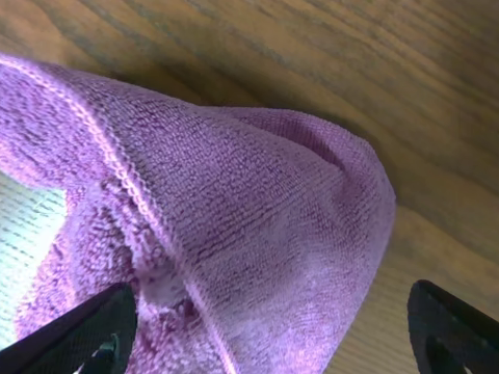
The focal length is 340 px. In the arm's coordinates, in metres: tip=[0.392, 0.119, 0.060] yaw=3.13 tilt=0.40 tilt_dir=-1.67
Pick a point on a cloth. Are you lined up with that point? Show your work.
Cloth: at (238, 208)
Where the gripper would land: (264, 300)
Error right in the picture ≈ -0.008 m
Error up in the picture ≈ 0.028 m
Picture right, in the arm's axes = (cos(yaw), sin(yaw)) = (cos(3.13), sin(3.13)) = (-1.000, 0.012)
Picture up, in the arm's axes = (-sin(yaw), cos(yaw)) = (-0.012, -1.000)
Move = error right × picture right + error up × picture up = -0.008 × (-1.000, 0.012) + 0.028 × (-0.012, -1.000) = (0.008, -0.028) m
Target = tip + move = (0.392, 0.119) + (0.008, -0.028) = (0.400, 0.091) m
Distance to move = √(0.008² + (-0.028)²) = 0.029 m
Lined up (within 0.02 m)? 0.029 ≥ 0.02, so no
